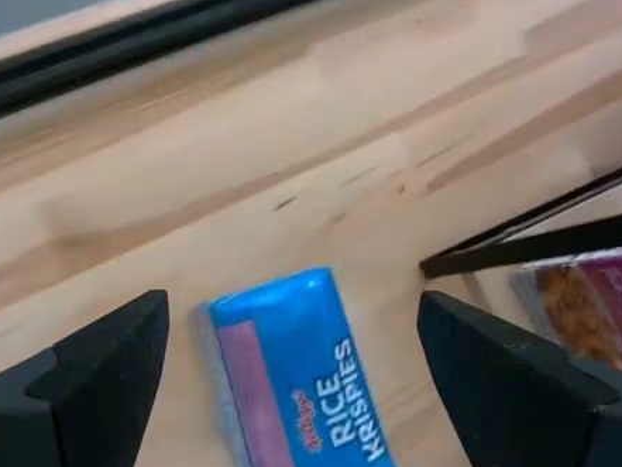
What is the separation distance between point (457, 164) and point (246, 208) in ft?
0.458

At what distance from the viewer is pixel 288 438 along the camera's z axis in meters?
0.125

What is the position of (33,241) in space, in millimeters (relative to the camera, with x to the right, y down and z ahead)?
(-148, 5, 227)

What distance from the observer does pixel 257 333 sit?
128mm

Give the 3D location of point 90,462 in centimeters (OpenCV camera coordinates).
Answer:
(-3.3, 3.4, 6.5)

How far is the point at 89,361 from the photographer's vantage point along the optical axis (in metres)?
0.064

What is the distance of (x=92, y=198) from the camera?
0.239 m

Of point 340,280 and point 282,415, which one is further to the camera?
point 340,280

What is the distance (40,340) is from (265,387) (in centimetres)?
15.9

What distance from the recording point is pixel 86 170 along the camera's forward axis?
241mm

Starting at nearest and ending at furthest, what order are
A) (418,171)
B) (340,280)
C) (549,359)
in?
(549,359)
(340,280)
(418,171)

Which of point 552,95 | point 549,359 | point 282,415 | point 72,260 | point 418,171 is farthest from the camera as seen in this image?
point 552,95

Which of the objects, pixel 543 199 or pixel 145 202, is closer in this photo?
pixel 145 202

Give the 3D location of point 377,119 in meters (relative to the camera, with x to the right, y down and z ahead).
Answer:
(0.041, -0.072, 0.293)

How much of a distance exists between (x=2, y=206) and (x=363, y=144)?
210 millimetres

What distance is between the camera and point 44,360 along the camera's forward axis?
6.4 cm

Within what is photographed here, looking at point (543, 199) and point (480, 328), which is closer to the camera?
point (480, 328)

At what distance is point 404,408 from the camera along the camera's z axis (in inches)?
10.50

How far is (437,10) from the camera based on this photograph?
1.047 feet

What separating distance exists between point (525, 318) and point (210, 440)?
0.174m

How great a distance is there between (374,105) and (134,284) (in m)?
0.182

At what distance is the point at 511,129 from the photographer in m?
0.319

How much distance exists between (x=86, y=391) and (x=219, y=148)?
21.5 cm
